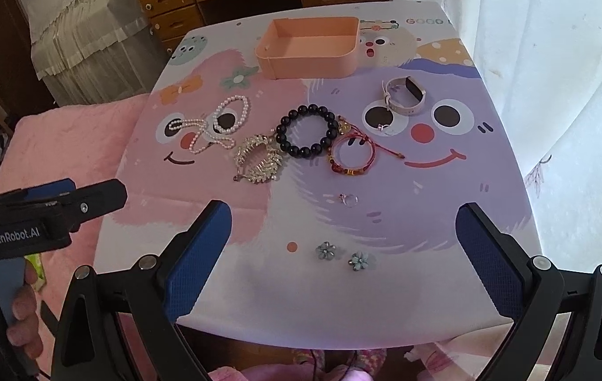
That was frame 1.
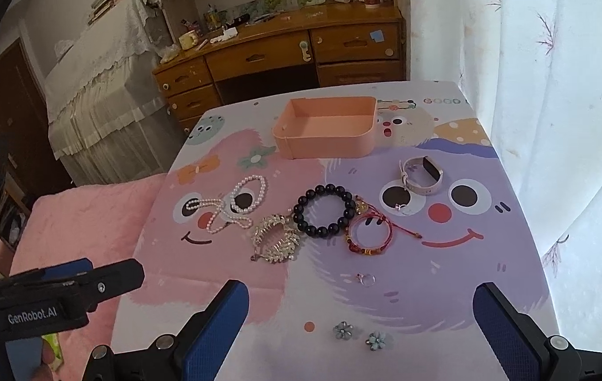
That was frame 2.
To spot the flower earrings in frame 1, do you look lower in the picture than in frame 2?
no
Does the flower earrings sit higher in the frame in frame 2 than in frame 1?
no
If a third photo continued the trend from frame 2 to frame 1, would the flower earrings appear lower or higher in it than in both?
higher
